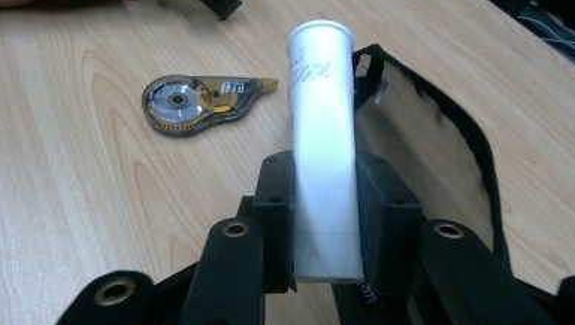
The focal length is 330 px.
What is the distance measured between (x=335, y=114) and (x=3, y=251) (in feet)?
0.62

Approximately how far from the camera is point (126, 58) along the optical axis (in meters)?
0.26

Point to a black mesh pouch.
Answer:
(436, 136)

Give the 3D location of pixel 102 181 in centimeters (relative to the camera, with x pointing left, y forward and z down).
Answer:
(11.5, 20.3, 1.2)

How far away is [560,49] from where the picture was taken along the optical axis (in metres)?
1.56

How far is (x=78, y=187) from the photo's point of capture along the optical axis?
19.8 centimetres

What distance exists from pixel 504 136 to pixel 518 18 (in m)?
1.77

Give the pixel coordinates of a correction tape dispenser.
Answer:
(199, 103)

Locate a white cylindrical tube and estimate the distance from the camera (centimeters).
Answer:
(320, 127), 11.2 centimeters

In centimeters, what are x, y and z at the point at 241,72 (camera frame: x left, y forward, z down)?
(3.9, 27.5, -7.6)

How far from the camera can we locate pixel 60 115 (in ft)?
0.73

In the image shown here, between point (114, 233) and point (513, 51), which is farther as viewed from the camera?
point (513, 51)

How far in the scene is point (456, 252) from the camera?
0.06 metres

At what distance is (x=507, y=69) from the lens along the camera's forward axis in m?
0.35

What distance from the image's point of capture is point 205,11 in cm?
31.3

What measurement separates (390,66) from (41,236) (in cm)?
23.1

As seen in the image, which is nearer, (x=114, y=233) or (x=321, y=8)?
(x=114, y=233)

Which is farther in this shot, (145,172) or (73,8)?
(73,8)

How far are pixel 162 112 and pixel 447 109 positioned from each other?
0.18 meters

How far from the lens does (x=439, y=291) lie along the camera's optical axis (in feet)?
0.20
